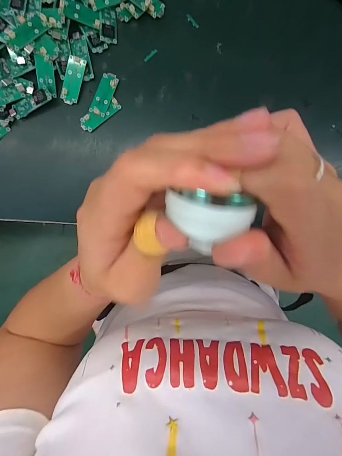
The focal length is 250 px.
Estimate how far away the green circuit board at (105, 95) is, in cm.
28.9
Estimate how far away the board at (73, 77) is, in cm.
28.3
